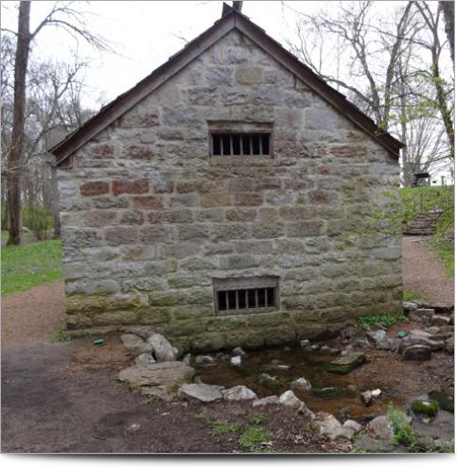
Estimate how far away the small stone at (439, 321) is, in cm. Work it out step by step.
Edges: (430, 320), (450, 320)
True span ≈ 29.3 cm
Span in pixels = 450 - 430 = 20 px
Focal length ≈ 400 px
Depth = focal length · true span / span in pixels = 400 · 29.3 / 20 = 586.0 cm
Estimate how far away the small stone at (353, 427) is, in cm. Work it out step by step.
Edges: (344, 421), (360, 430)
True span ≈ 15.4 cm
Span in pixels = √((360 - 344)² + (430 - 421)²) = 18 px
Depth = focal length · true span / span in pixels = 400 · 15.4 / 18 = 342.2 cm
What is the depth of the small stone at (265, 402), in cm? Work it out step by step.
Edges: (252, 403), (278, 399)
True span ≈ 24.3 cm
Span in pixels = √((278 - 252)² + (403 - 399)²) = 26 px
Depth = focal length · true span / span in pixels = 400 · 24.3 / 26 = 373.8 cm
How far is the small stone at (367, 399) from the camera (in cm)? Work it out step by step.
Edges: (366, 390), (366, 406)
True span ≈ 16.3 cm
Span in pixels = 406 - 390 = 16 px
Depth = focal length · true span / span in pixels = 400 · 16.3 / 16 = 407.5 cm
